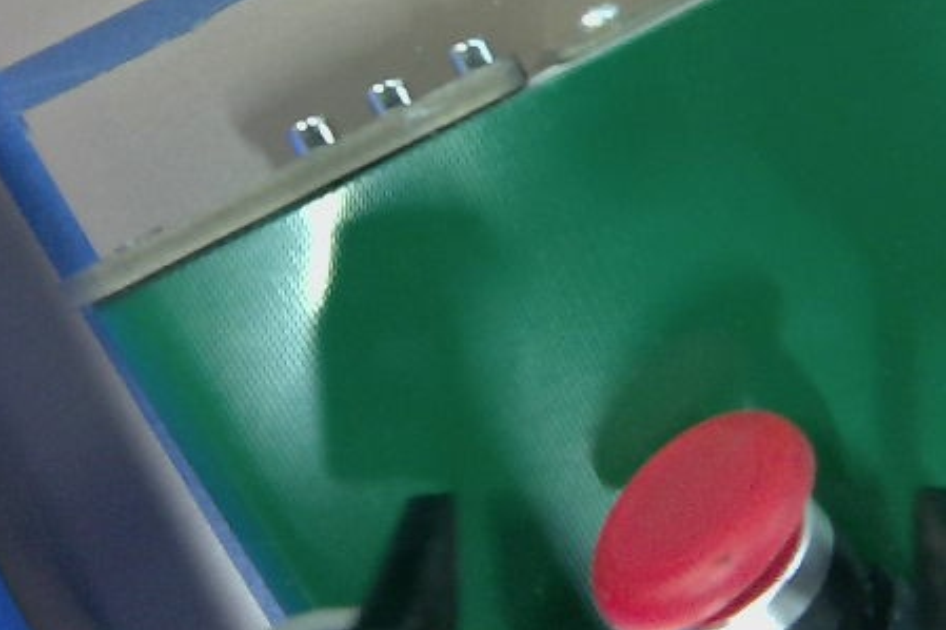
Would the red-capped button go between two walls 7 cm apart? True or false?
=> True
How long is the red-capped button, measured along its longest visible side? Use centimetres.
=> 4.2
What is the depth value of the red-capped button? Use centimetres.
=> 15.0
